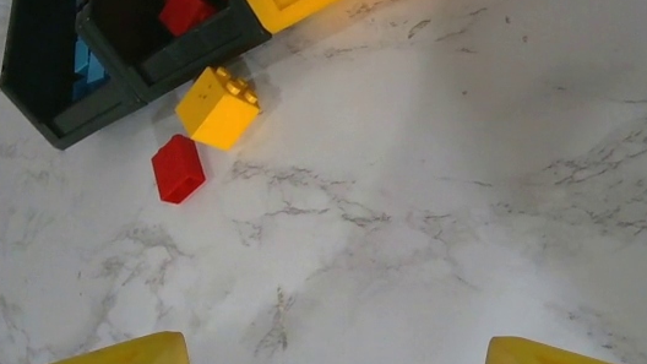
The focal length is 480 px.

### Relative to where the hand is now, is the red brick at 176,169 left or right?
left

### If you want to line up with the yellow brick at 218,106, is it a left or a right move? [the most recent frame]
left

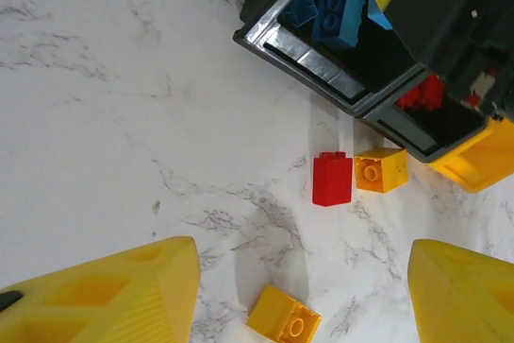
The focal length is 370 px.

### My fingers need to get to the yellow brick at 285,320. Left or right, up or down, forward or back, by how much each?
1.4cm to the left / 16.7cm down / 9.7cm forward

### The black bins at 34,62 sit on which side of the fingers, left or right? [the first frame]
left

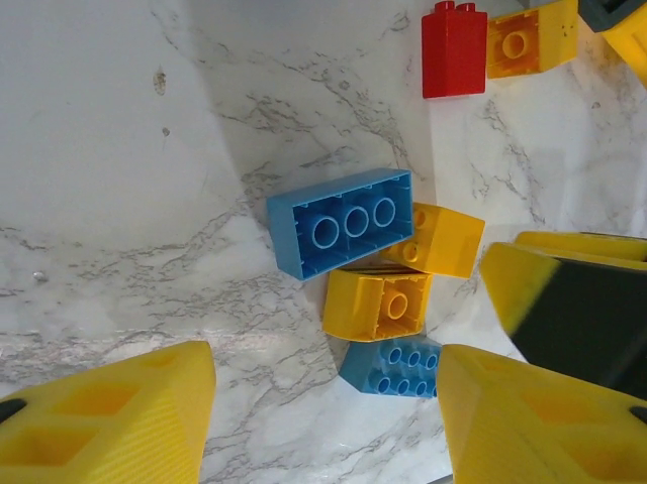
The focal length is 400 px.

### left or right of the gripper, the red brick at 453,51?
right

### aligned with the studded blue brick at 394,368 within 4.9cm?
no

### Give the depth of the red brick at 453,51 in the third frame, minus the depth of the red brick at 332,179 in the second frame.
-11.2cm

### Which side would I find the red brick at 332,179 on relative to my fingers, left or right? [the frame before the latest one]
right

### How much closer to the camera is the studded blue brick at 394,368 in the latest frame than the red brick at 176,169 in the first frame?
12.5cm

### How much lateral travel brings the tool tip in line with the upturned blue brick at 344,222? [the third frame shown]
0.7cm to the right

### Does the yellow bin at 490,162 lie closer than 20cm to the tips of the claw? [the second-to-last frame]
no

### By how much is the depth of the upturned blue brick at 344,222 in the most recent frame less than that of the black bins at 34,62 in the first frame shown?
24.6cm

